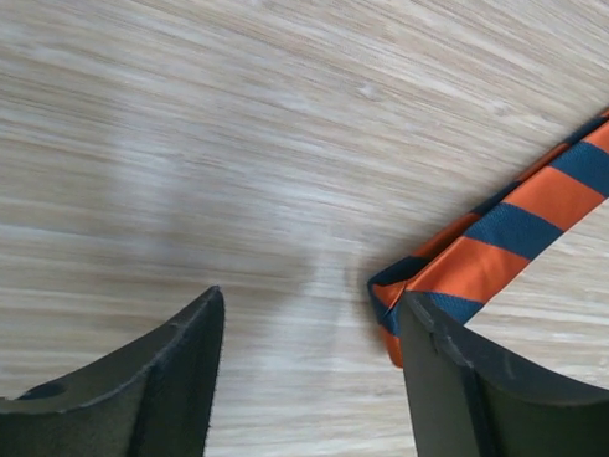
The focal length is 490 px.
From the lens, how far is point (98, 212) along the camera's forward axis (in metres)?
0.143

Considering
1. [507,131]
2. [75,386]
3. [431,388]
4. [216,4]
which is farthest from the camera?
[507,131]

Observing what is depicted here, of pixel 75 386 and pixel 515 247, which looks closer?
pixel 75 386

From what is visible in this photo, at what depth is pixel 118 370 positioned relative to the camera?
88mm

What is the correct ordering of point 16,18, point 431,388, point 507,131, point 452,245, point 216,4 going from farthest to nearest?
point 507,131
point 452,245
point 216,4
point 16,18
point 431,388

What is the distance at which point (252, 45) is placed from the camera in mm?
158

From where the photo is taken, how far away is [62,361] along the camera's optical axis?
0.143 meters

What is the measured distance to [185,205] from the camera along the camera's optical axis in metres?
0.154

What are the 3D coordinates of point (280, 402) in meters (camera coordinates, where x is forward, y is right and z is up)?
(0.174, -0.008, -0.063)

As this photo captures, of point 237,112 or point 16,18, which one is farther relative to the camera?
point 237,112

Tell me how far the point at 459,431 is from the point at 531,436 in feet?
0.104

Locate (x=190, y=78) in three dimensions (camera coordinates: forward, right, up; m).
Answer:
(0.151, -0.035, 0.045)

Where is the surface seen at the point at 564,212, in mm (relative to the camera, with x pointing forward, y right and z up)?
(212, 116, 7)

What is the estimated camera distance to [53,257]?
0.458 feet

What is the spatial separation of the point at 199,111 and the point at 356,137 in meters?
0.057

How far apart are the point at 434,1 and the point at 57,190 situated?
5.83 inches

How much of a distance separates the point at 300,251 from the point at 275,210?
0.017 m

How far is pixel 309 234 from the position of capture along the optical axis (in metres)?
0.172

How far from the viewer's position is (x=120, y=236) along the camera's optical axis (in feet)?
0.480

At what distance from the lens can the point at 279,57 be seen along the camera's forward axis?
16.2 centimetres

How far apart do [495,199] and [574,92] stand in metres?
0.071

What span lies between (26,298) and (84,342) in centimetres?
2.0

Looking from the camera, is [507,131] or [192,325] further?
[507,131]
